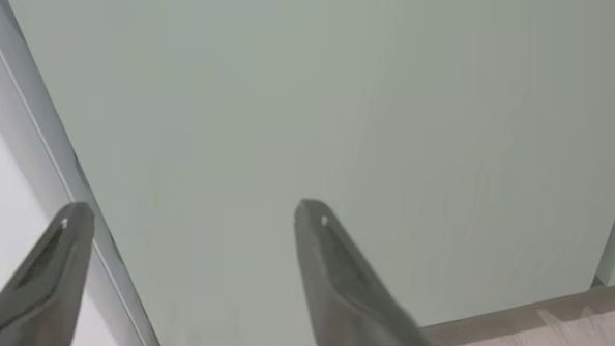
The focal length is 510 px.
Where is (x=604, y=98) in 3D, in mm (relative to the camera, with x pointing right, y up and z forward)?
(212, 54, 422)

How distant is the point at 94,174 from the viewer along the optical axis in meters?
0.338

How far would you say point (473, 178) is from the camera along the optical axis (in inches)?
17.19

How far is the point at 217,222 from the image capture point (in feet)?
1.291

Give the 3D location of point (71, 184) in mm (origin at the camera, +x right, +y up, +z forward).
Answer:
(-168, -9, 342)

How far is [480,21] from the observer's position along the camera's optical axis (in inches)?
13.91

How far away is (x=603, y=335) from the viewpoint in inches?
24.95

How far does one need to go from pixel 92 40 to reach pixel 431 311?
16.09 inches

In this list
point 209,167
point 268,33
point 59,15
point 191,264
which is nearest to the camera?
point 59,15

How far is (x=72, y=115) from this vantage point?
30.8cm

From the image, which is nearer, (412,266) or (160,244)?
(160,244)

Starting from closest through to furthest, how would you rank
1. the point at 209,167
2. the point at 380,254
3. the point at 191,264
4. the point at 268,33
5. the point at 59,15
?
1. the point at 59,15
2. the point at 268,33
3. the point at 209,167
4. the point at 191,264
5. the point at 380,254

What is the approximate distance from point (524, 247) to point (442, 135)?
0.555ft

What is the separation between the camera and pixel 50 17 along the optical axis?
0.884 feet

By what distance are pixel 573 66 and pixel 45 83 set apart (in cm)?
35.7

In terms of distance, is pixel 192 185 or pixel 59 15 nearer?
pixel 59 15

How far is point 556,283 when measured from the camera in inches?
21.78

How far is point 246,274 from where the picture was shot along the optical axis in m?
0.436

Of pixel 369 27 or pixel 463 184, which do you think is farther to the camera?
pixel 463 184

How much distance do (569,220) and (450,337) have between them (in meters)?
0.219

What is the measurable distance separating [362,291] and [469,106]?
1.080ft

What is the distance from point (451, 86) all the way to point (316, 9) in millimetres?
118

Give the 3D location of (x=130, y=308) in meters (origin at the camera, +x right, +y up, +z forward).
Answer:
(-0.158, -0.124, 0.438)
